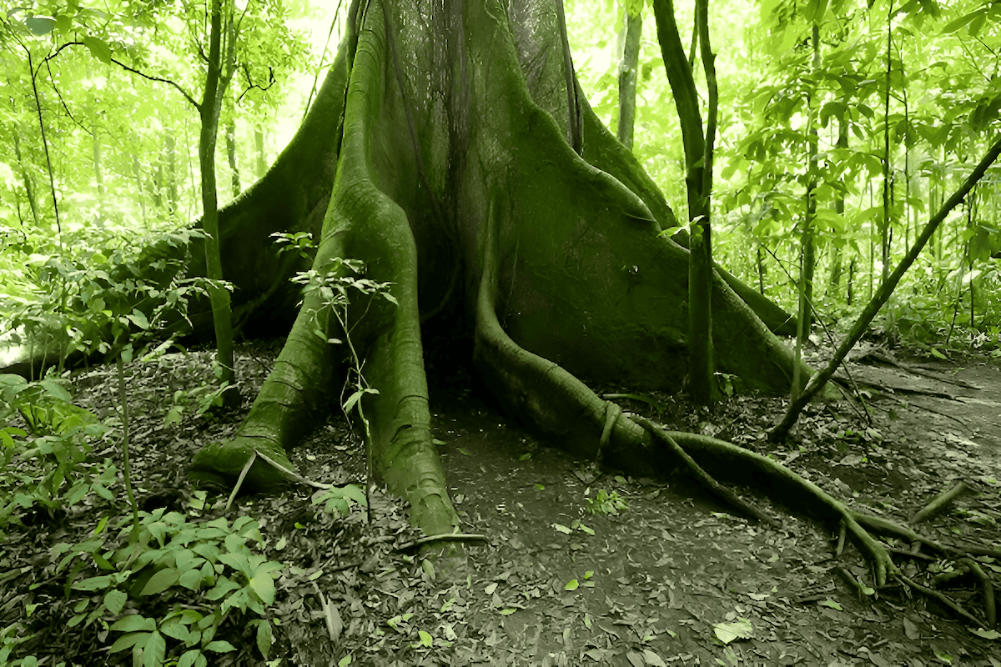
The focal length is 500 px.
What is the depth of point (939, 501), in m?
2.697
